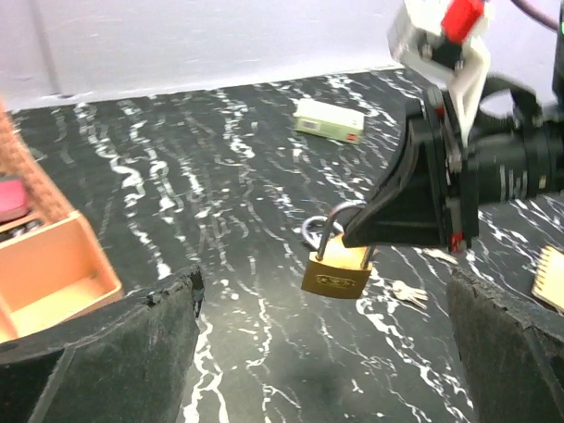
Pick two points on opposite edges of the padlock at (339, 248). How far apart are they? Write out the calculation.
True size ≈ 4.6 cm
Edges: (320, 243), (370, 258)
Size in the image = sqrt((370 - 320)^2 + (258 - 243)^2) = 52 px
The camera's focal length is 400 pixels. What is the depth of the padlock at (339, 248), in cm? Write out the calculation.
Distance from the camera = focal length * true size / size in the image = 400 * 4.6 / 52 = 35.4 cm
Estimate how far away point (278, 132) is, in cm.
67.9
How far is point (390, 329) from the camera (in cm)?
46.6
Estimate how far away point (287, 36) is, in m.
0.766
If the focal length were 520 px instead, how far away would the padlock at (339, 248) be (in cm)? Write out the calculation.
Distance from the camera = focal length * true size / size in the image = 520 * 4.6 / 52 = 46.0 cm
